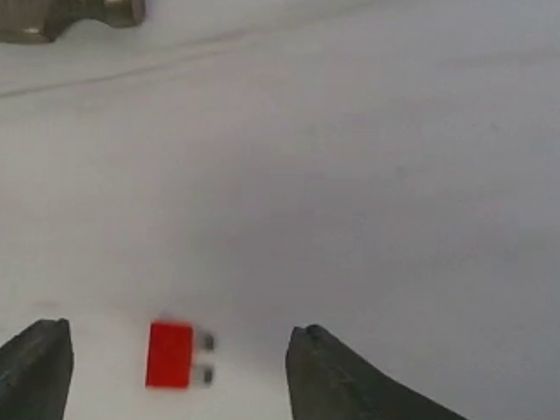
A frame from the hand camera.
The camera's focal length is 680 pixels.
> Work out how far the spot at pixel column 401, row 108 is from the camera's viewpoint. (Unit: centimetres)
20.6 centimeters or so.
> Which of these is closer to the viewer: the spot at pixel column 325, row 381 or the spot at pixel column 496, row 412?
The nearer one is the spot at pixel column 325, row 381.
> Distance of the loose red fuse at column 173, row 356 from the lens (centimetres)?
Its depth is about 19.1 centimeters.
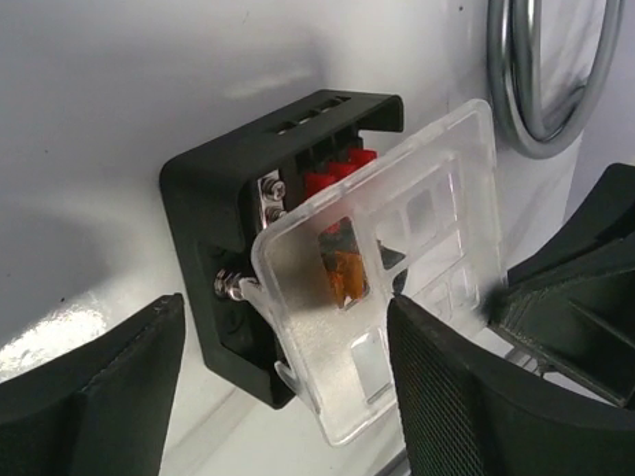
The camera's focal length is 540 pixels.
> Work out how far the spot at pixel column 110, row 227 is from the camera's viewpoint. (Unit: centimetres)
14.8 centimeters or so.
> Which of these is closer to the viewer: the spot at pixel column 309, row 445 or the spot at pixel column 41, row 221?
The nearer one is the spot at pixel column 41, row 221.
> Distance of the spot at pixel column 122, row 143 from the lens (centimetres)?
Its depth is about 14.5 centimeters.
